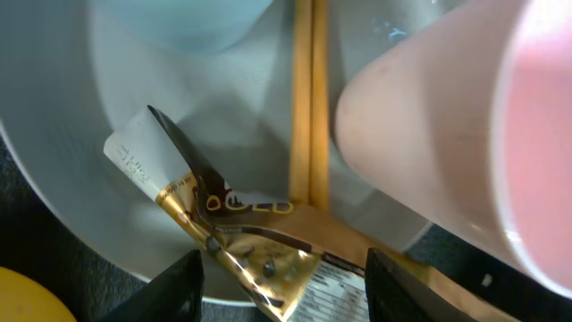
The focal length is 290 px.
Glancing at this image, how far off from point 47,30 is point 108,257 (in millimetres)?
79

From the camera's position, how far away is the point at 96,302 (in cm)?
11.8

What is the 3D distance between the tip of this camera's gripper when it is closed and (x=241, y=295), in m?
0.031

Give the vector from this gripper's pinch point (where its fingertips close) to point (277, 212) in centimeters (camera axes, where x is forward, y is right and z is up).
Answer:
(0.7, -0.2, 1.6)

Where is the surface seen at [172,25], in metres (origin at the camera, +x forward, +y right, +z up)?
(0.113, -0.045, 0.053)

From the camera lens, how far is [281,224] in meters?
0.098

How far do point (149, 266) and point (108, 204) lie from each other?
1.11 inches

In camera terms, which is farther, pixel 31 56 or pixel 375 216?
pixel 375 216

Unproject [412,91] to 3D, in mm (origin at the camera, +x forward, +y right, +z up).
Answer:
(70, 30, 17)

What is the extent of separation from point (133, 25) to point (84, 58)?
0.022m

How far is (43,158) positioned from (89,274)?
51 mm

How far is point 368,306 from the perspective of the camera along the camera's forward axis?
9.4cm

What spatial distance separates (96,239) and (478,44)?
12.3 centimetres

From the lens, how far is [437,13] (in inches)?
5.53

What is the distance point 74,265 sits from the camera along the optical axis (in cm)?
11.5

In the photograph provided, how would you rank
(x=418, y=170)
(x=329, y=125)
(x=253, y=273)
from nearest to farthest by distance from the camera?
(x=418, y=170)
(x=253, y=273)
(x=329, y=125)

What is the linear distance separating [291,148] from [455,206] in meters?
0.079

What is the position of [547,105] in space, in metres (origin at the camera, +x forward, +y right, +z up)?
(0.093, 0.084, 0.018)

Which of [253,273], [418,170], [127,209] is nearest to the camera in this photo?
[418,170]

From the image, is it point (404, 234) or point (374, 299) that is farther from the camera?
point (404, 234)

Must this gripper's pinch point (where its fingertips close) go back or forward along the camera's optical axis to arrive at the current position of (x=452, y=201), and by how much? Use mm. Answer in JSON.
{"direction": "back", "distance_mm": 33}

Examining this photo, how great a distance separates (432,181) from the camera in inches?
2.60

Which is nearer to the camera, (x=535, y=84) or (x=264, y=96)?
(x=535, y=84)

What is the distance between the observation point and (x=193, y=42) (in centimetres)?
11.7

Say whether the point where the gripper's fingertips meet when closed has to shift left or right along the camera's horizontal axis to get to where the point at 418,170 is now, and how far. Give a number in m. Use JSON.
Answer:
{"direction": "right", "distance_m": 0.033}

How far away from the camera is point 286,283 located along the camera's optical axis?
0.306 feet

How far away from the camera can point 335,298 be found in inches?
3.75
